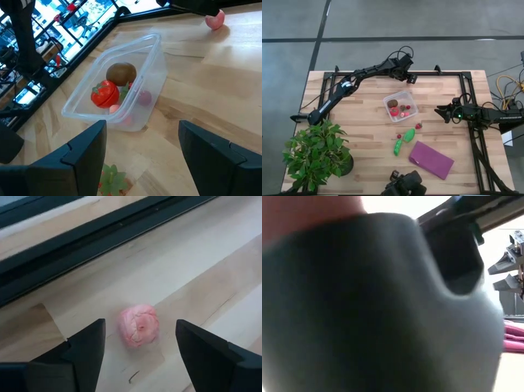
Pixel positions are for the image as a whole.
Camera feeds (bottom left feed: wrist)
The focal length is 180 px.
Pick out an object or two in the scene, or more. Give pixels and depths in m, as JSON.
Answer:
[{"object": "black rail", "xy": [58, 256], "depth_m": 0.125}]

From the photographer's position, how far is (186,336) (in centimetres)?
9.1

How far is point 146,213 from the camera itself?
5.87 inches

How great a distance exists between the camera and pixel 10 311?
0.114m

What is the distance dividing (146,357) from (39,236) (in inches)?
4.81

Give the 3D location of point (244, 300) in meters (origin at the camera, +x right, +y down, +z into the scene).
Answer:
(0.117, 0.007, 0.185)

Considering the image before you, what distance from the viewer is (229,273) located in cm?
18.0

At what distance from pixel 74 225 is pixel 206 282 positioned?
0.127m

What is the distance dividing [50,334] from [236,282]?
0.181m

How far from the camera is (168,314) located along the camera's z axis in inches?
6.07

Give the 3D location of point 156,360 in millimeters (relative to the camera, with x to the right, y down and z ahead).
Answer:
(22, 56, 148)

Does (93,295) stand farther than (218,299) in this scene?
No

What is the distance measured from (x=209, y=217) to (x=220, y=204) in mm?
20

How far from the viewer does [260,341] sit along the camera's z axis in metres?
0.190

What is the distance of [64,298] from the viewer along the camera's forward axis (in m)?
0.126

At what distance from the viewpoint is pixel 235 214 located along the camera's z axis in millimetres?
188

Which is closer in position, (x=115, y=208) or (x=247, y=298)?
(x=115, y=208)

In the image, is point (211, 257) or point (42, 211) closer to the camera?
point (42, 211)
